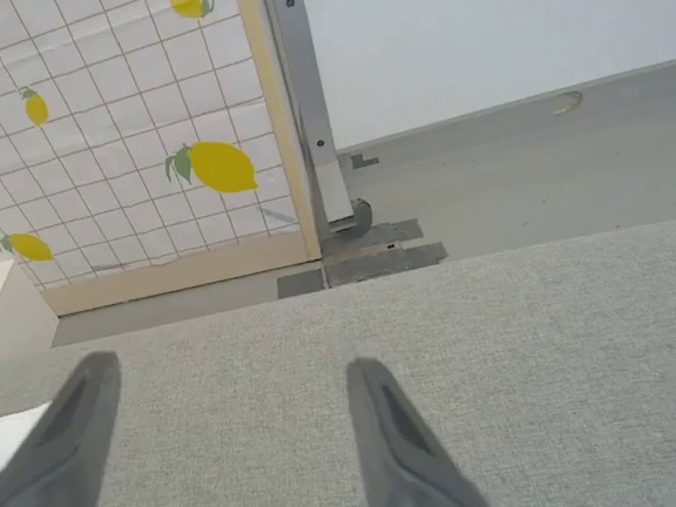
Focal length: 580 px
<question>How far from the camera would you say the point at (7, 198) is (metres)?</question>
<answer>Depth: 0.804 m.</answer>
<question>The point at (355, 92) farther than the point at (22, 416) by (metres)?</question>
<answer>Something like 0.673 m.</answer>
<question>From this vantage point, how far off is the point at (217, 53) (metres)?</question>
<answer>The depth is 0.723 m.</answer>
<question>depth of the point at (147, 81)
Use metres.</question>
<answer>0.729 m, roughly.</answer>
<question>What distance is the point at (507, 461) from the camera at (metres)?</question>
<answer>Maybe 0.245 m.</answer>
